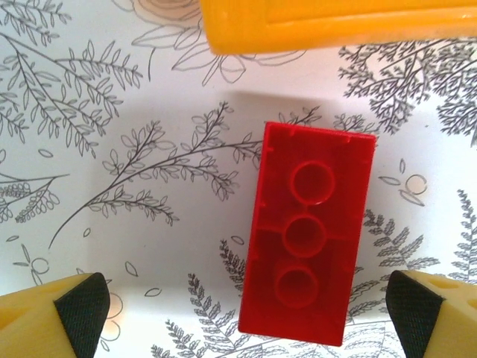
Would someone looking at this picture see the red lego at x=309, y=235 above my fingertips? Yes.
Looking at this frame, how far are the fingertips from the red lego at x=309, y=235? 2.7 centimetres.
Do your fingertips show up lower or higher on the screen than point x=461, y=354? Higher.
